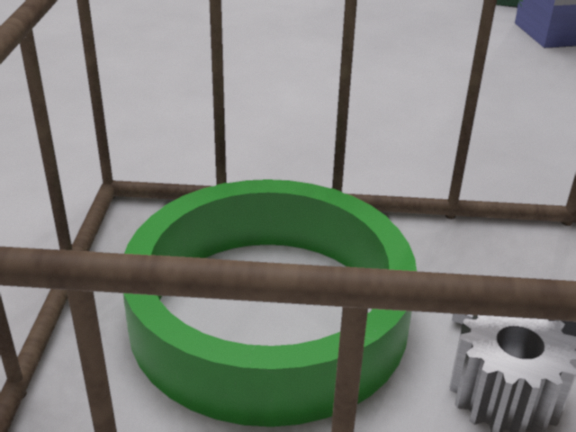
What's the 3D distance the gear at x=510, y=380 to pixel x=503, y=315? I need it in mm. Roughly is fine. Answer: 92mm
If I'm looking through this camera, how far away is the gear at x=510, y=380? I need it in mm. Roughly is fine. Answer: 204mm
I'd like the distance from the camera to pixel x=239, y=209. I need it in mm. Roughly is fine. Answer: 273mm
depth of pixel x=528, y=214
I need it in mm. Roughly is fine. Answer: 296mm
